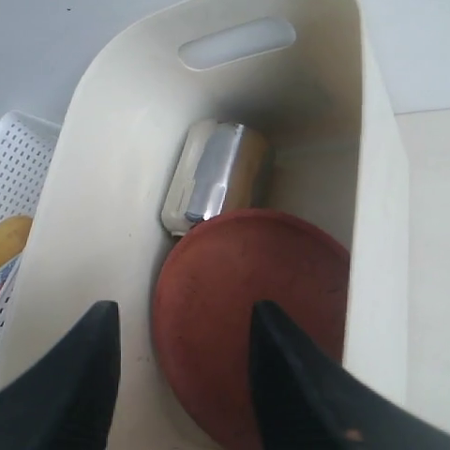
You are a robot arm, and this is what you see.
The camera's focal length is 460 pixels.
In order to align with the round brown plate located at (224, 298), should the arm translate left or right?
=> right
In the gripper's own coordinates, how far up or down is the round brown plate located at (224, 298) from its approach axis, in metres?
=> down: 0.082
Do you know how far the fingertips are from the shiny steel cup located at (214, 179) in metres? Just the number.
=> 0.192
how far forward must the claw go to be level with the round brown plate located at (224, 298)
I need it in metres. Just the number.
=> 0.151
